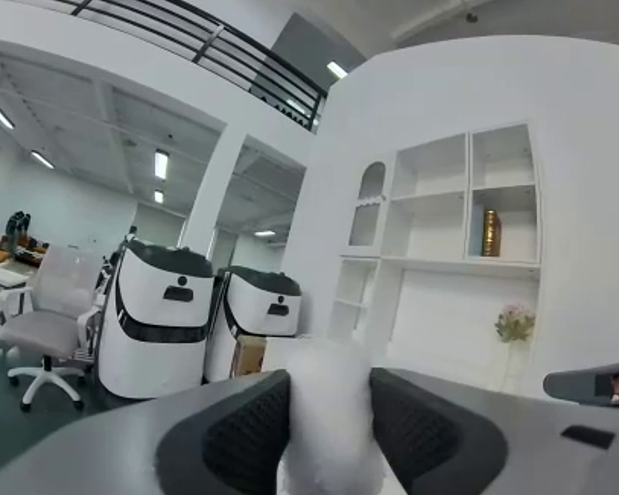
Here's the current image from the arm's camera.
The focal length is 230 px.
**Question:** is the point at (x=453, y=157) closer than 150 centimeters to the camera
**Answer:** yes

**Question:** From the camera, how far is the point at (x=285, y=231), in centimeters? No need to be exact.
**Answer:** 599 centimeters

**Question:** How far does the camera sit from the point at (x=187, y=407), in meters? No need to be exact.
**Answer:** 0.07 meters

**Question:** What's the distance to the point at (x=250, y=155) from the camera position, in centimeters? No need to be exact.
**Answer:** 279 centimeters

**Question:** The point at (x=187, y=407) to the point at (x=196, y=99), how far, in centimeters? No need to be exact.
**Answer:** 255 centimeters

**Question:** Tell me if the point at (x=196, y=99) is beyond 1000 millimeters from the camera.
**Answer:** yes

